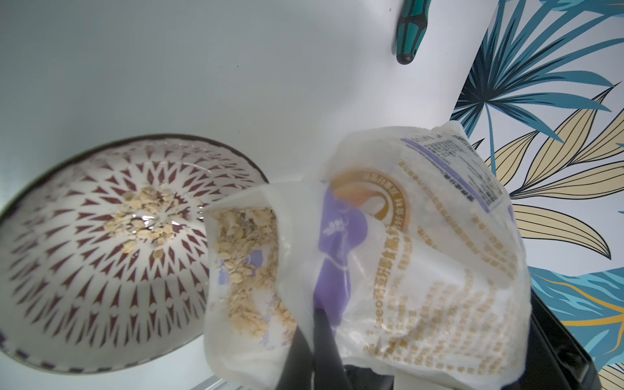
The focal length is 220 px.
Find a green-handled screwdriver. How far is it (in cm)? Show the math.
Position in the image: (409, 30)
Endpoints: (396, 28), (424, 33)
Size in the image = sqrt((424 - 396)**2 + (33 - 28)**2) = 28 px
Physical size ~ 3.2 cm
Distance = focal length * physical size / size in the image = 220 * 3.2 / 28 = 25.1 cm
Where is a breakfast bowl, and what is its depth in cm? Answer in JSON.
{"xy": [67, 286], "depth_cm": 10.1}
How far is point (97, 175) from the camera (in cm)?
9.8
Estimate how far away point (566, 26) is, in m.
0.44
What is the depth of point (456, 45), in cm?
39.8
